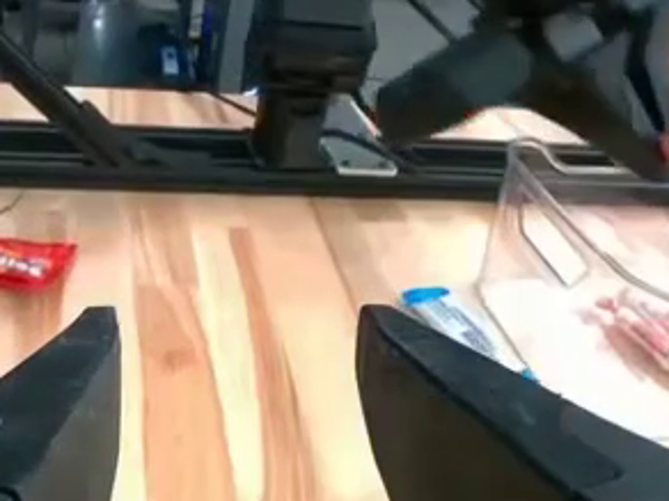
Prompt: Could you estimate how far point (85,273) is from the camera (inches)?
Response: 18.2 in

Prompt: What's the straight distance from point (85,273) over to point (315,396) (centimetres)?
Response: 16.6 cm

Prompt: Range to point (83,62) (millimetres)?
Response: 2413 mm

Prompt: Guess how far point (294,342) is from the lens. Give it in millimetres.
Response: 454 mm

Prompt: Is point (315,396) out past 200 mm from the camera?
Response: yes

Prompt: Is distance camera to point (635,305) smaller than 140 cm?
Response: yes

